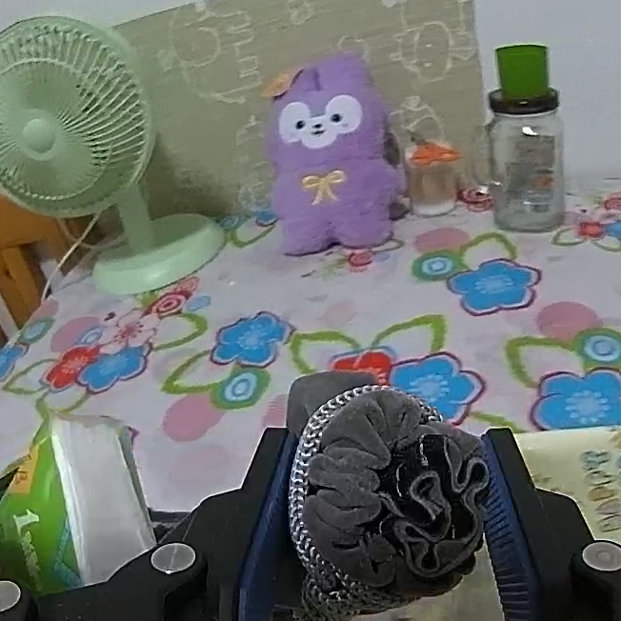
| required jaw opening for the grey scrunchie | 0.03 meters. |
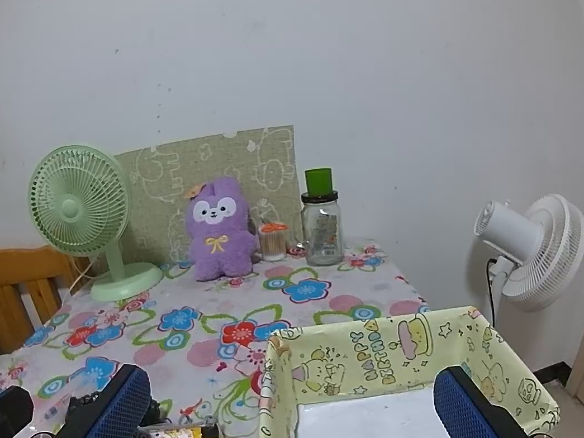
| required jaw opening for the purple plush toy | 0.12 meters. |
